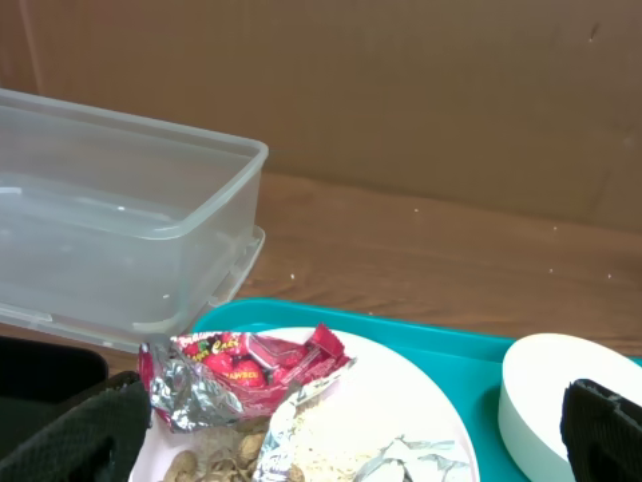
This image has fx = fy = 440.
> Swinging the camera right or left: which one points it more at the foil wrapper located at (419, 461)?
right
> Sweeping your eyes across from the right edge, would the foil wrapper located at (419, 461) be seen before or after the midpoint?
before
